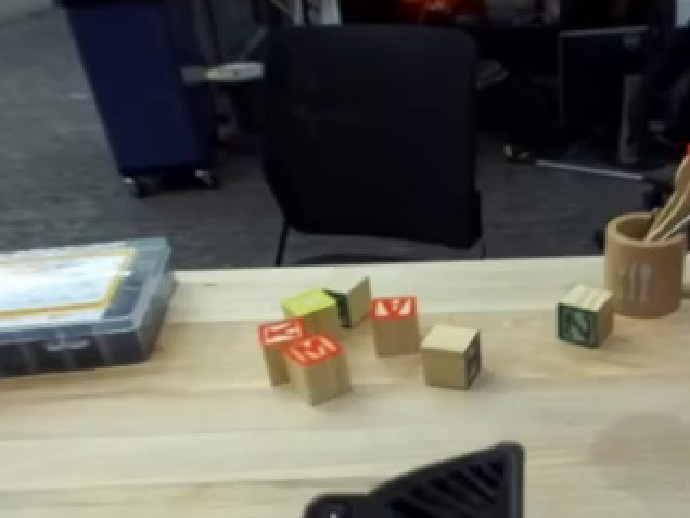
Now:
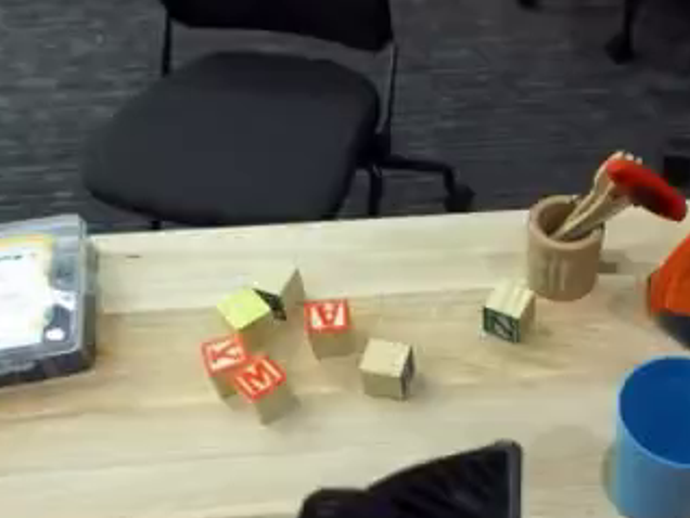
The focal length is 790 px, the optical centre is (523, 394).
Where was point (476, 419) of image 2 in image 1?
[546, 407]
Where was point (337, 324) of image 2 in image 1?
[402, 313]
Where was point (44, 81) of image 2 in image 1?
hidden
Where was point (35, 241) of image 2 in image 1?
[119, 253]
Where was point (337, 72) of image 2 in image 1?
hidden
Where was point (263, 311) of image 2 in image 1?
[328, 304]
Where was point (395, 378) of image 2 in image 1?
[459, 355]
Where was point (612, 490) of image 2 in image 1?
out of view
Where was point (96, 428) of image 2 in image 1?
[136, 404]
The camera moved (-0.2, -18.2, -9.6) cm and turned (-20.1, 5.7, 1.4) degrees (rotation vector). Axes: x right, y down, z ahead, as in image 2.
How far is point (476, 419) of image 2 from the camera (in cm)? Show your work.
In image 1: (546, 407)
Lens distortion: small
Corrected for the turn = (546, 407) rotated by (20.1, -5.7, -1.4) degrees = (462, 119)
Parallax in y = 119 − 419 = -300 px
Pixels from centre = 119 − 394 = -275 px
Depth = (focal length × move down − pixels from centre × move ahead) ÷ parallax = (790 × (-18.2) − (-275) × (-9.6)) ÷ (-300) = (-14378 − 2640) ÷ (-300) = -17018 ÷ (-300) = 56.7 cm
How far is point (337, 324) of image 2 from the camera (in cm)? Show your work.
In image 1: (402, 313)
Lens distortion: small
Corrected for the turn = (402, 313) rotated by (20.1, -5.7, -1.4) degrees = (296, 8)
Parallax in y = 8 − 324 = -316 px
Pixels from centre = 8 − 394 = -386 px
Depth = (focal length × move down − pixels from centre × move ahead) ÷ parallax = (790 × (-18.2) − (-386) × (-9.6)) ÷ (-316) = (-14378 − 3705.6) ÷ (-316) = -18083.6 ÷ (-316) = 57.2 cm
